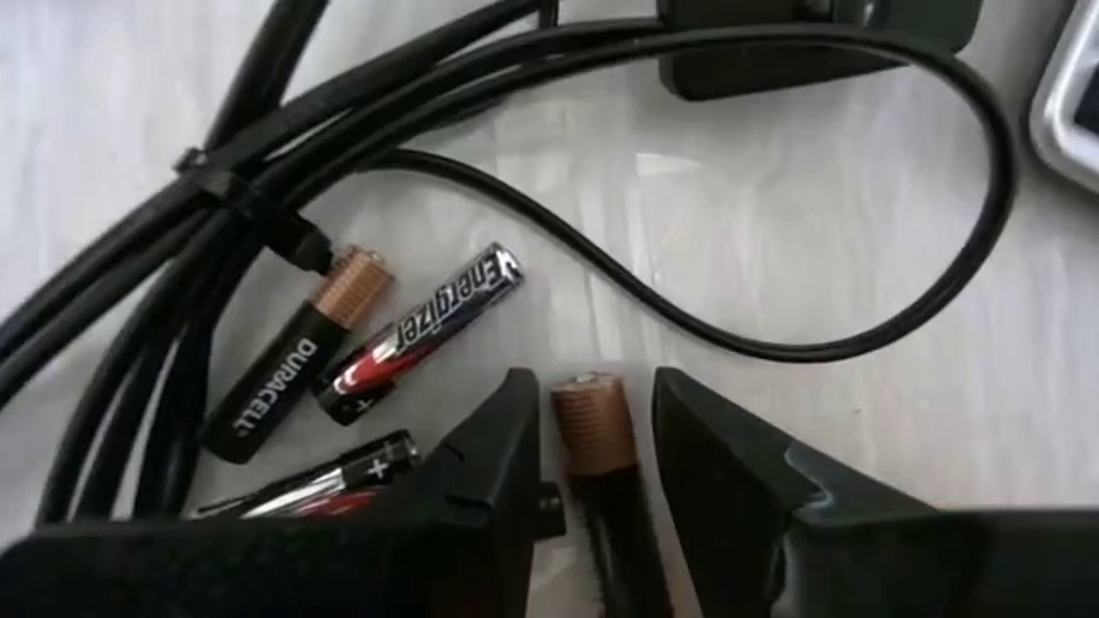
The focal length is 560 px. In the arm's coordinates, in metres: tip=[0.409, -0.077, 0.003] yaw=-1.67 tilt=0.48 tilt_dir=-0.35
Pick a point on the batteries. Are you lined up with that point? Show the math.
Batteries: pixel (382, 335)
Where the gripper would land: (604, 404)
Error right in the picture ~ -0.042 m
Error up in the picture ~ 0.013 m
Picture right, in the arm's axes = (cos(yaw), sin(yaw)) = (cos(-1.67), sin(-1.67)) = (-0.099, -0.995)
Picture up, in the arm's axes = (-sin(yaw), cos(yaw)) = (0.995, -0.099)
Move = error right * picture right + error up * picture up = -0.042 * (-0.099, -0.995) + 0.013 * (0.995, -0.099) = (0.017, 0.041) m
Target = tip + move = (0.409, -0.077) + (0.017, 0.041) = (0.426, -0.036) m
Distance to move = sqrt(0.017**2 + 0.041**2) = 0.044 m
Lined up (within 0.02 m)? 0.044 >= 0.02, so no
